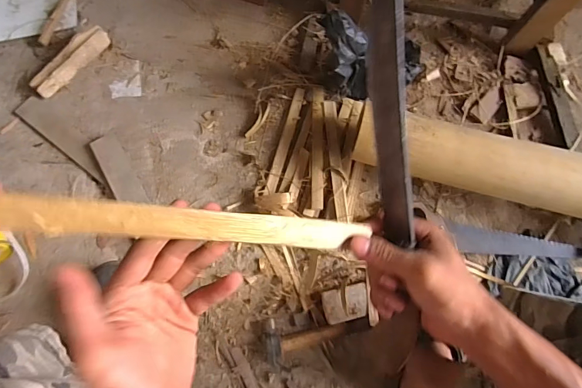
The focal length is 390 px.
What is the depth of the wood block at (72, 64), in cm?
88.8
